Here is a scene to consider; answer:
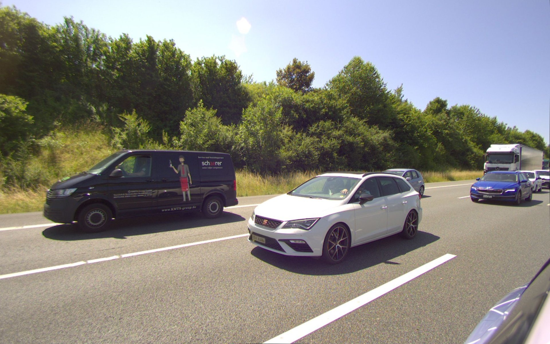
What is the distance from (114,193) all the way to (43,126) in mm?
14584

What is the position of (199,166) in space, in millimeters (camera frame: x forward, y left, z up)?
(8166, 2051, 52)

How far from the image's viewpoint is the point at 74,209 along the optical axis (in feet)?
20.4

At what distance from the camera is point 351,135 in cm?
2906

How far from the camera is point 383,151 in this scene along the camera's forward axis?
2992 cm

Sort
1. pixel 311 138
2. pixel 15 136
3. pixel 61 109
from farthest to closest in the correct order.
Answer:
pixel 311 138 → pixel 61 109 → pixel 15 136

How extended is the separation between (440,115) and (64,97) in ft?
178

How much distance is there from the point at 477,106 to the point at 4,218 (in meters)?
80.7

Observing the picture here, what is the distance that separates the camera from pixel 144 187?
23.2 ft

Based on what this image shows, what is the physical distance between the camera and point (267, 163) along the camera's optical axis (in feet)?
68.0

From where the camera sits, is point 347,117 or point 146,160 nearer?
point 146,160

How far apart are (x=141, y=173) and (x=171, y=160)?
2.67 ft

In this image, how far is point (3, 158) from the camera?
13.3 m

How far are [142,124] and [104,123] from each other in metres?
3.68

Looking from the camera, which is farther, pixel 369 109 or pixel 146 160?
pixel 369 109

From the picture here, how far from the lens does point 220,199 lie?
27.8ft

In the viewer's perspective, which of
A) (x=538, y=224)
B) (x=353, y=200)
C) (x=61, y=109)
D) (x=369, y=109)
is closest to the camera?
(x=353, y=200)

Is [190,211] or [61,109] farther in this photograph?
[61,109]

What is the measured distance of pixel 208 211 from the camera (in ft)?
27.1

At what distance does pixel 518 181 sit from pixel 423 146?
26346mm

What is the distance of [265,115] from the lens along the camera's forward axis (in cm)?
2091

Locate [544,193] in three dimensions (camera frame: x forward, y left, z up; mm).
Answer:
(17641, -16969, -1501)

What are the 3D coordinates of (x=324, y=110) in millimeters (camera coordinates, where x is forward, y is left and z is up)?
(29027, -5490, 5685)
